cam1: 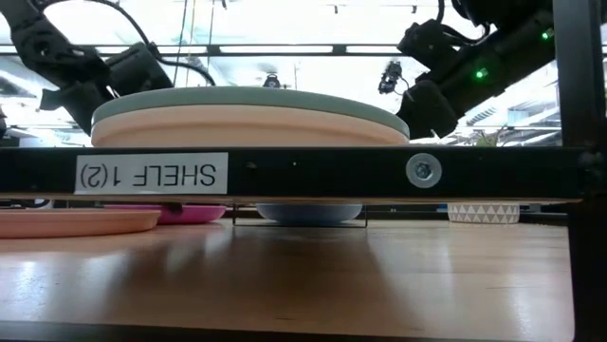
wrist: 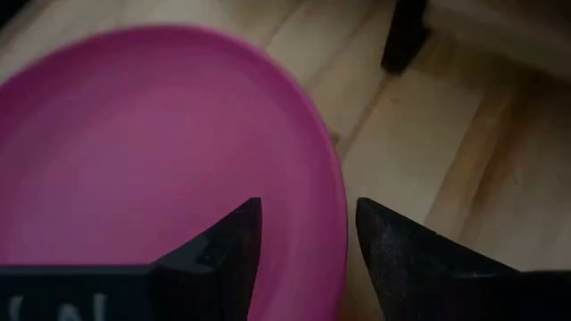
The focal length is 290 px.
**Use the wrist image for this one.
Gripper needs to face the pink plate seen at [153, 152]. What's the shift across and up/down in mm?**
77 millimetres to the left; 12 millimetres up

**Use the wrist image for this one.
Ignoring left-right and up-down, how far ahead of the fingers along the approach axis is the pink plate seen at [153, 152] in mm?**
roughly 40 millimetres

